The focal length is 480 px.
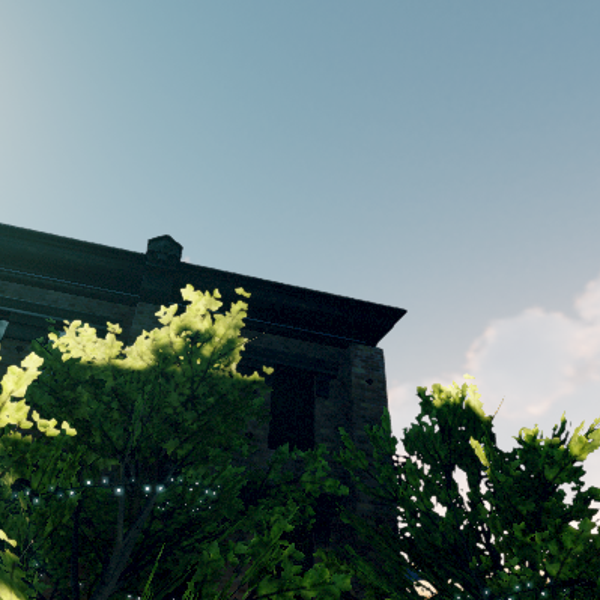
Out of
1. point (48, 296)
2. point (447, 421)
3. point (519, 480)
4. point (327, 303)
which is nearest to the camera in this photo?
point (519, 480)

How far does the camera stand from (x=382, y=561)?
8874mm

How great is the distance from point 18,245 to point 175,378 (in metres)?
6.70

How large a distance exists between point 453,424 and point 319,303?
5161 millimetres

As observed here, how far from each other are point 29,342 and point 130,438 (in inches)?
212

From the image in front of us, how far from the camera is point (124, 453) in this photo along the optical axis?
4.97 metres

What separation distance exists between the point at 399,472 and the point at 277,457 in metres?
1.90

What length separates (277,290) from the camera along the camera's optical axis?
1138 cm

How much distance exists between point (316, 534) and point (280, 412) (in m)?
2.52

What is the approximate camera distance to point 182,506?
6.41 metres

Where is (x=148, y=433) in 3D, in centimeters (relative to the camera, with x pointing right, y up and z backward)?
(-181, -160, -543)

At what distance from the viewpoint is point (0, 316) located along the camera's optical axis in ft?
30.8

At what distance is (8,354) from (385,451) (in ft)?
24.3

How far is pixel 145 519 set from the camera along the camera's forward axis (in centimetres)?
558

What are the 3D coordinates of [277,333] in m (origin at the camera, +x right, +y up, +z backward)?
(-0.58, -0.81, -11.24)

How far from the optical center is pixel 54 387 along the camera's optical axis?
5465mm

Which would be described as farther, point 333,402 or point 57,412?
point 333,402

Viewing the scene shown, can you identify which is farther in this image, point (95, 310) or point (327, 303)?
point (327, 303)

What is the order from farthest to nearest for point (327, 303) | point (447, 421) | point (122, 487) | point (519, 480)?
1. point (327, 303)
2. point (447, 421)
3. point (519, 480)
4. point (122, 487)

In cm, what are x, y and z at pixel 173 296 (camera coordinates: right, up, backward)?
(-299, 4, -1096)

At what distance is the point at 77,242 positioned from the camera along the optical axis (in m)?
10.2

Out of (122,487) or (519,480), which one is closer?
(122,487)

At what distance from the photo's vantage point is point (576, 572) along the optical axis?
558cm
